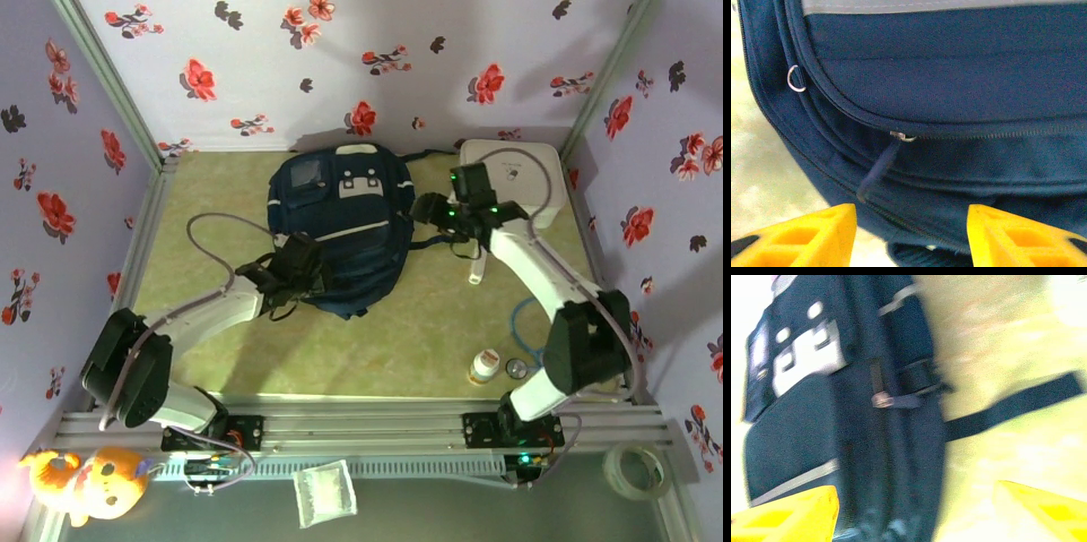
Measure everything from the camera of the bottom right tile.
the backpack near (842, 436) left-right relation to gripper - Left.
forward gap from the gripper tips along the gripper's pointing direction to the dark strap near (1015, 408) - 13 centimetres.
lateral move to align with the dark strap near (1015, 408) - Right 11 centimetres.
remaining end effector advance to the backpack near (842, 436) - 9 centimetres.
